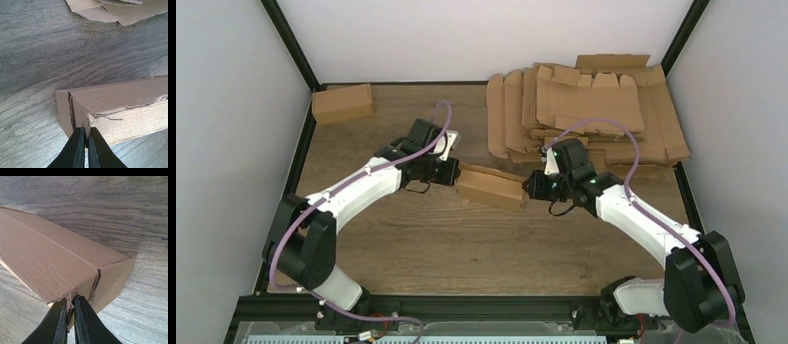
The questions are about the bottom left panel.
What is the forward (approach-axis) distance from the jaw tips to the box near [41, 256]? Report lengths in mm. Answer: roughly 26 mm
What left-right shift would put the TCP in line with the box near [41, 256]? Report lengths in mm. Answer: left by 21 mm
